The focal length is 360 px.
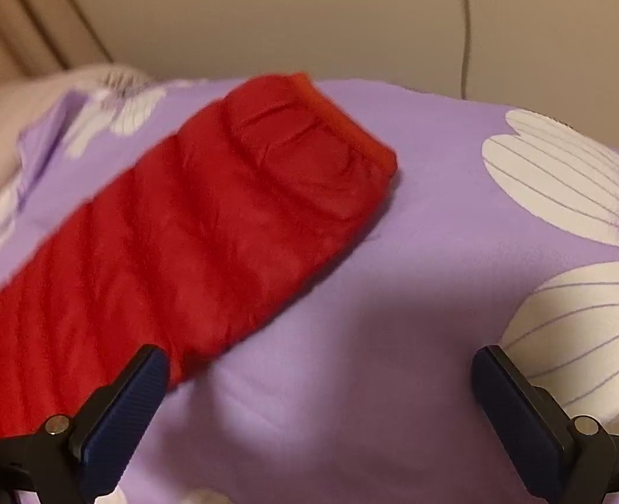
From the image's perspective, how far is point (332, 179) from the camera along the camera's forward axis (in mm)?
134

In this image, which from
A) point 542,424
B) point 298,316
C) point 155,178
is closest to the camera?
point 542,424

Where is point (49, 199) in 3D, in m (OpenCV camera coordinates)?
(-0.222, -0.044, 0.248)

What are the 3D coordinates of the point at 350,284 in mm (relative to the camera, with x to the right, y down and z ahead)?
(15, 12, 130)

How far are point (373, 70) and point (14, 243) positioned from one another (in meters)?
0.525

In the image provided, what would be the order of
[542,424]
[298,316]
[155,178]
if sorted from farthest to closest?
[155,178]
[298,316]
[542,424]

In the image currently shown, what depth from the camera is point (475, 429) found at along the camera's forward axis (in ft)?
0.314

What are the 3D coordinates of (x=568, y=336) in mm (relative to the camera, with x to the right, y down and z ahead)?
(86, 29, 95)

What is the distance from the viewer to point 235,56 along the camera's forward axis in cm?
66.6

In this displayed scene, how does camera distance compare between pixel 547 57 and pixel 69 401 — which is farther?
pixel 547 57

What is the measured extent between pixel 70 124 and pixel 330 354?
14.22 inches

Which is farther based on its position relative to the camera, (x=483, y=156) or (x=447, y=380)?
(x=483, y=156)

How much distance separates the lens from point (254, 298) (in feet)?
0.413

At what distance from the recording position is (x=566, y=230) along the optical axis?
0.114 metres

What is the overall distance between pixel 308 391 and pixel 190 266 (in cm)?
6.5

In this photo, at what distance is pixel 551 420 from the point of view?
0.214 feet

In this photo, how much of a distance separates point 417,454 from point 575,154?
5.81 inches

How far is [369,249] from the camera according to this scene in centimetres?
13.4

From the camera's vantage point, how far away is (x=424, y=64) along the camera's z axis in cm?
44.0

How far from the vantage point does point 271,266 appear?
0.128m

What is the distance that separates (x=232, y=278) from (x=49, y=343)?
10.5 centimetres

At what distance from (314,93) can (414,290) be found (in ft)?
0.318

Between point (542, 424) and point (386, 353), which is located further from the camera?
point (386, 353)
